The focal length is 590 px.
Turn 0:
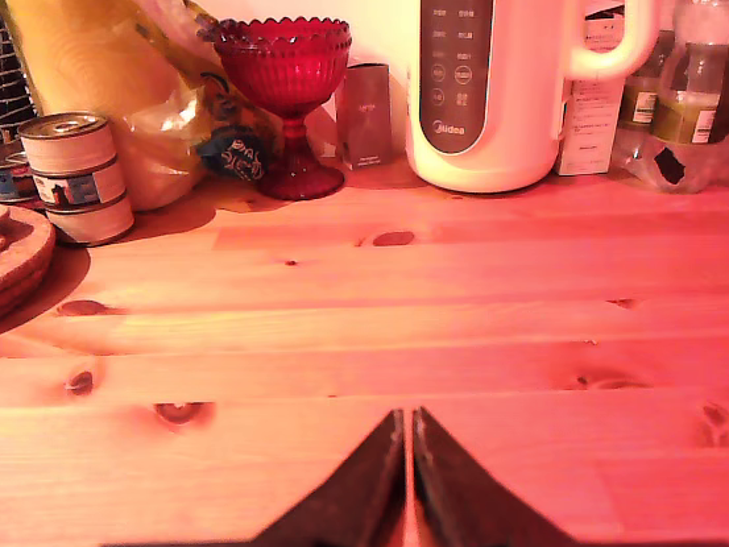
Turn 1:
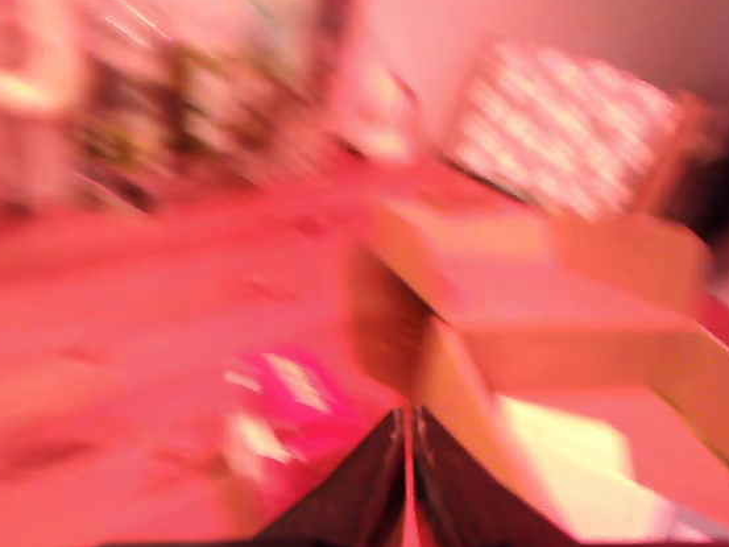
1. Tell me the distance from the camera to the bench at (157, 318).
Depth: 44.5 cm.
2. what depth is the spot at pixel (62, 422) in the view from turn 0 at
Depth: 33.9 cm.
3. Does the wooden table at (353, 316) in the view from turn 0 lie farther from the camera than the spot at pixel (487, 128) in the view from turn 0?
no
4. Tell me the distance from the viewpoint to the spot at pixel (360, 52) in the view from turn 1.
That's 78.9 cm.
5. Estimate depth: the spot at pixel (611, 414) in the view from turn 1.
Approximately 42.6 cm.
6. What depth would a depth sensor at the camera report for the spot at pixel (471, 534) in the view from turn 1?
I'd estimate 7.6 cm.
